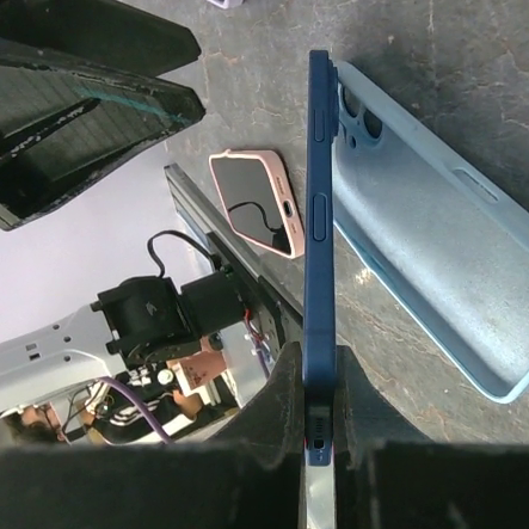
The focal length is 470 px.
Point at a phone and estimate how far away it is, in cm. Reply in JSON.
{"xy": [251, 178], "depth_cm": 33.7}
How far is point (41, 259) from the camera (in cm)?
70.9
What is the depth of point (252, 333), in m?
0.55
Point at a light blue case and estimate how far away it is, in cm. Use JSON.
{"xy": [492, 285], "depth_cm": 17.6}
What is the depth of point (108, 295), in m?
0.46
